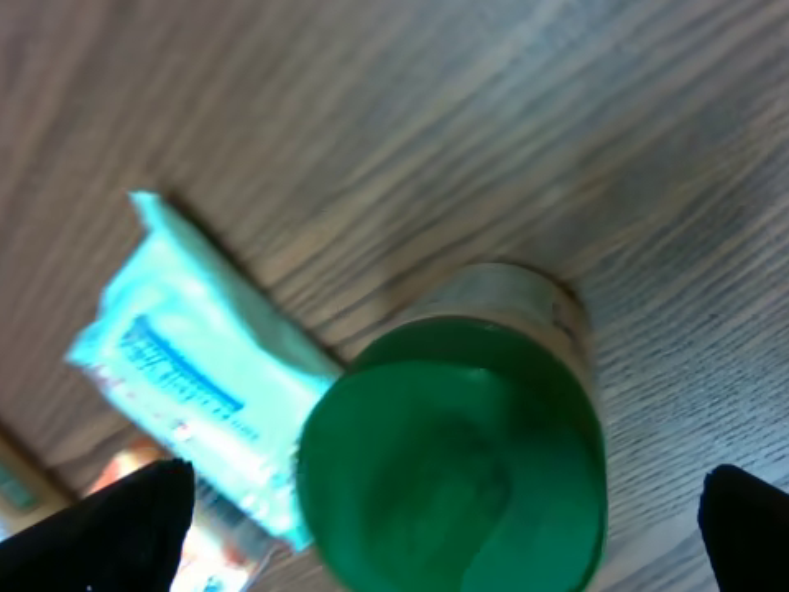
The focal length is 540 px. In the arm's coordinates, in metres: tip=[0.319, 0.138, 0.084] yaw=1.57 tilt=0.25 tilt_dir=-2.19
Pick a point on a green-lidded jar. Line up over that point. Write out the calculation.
Green-lidded jar: pixel (451, 474)
Where the gripper would land: (458, 459)
Offset right in the image ≈ -0.001 m
Offset up in the image ≈ -0.004 m
Image right, in the arm's axes = (cos(yaw), sin(yaw)) = (cos(1.57), sin(1.57)) = (0.001, 1.000)
Image up, in the arm's axes = (-sin(yaw), cos(yaw)) = (-1.000, 0.001)
Move = offset right · image right + offset up · image up = -0.001 · (0.001, 1.000) + (-0.004) · (-1.000, 0.001) = (0.004, -0.001) m
Target = tip + move = (0.319, 0.138) + (0.004, -0.001) = (0.323, 0.137) m
Length of the move = √(0.004² + (-0.001)²) = 0.004 m
Lined up already (within 0.02 m)? 0.004 < 0.02, so yes
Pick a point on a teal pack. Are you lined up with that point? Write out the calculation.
Teal pack: pixel (196, 359)
Where the gripper would land: (458, 459)
Offset right in the image ≈ -0.105 m
Offset up in the image ≈ -0.015 m (measured parallel to the ground, though from here the point appears above the landing spot)
Image right, in the arm's axes = (cos(yaw), sin(yaw)) = (cos(1.57), sin(1.57)) = (0.001, 1.000)
Image up, in the arm's axes = (-sin(yaw), cos(yaw)) = (-1.000, 0.001)
Move = offset right · image right + offset up · image up = -0.105 · (0.001, 1.000) + (-0.015) · (-1.000, 0.001) = (0.015, -0.105) m
Target = tip + move = (0.319, 0.138) + (0.015, -0.105) = (0.334, 0.033) m
Length of the move = √(0.015² + (-0.105)²) = 0.106 m
Lined up (within 0.02 m)? 0.106 ≥ 0.02, so no
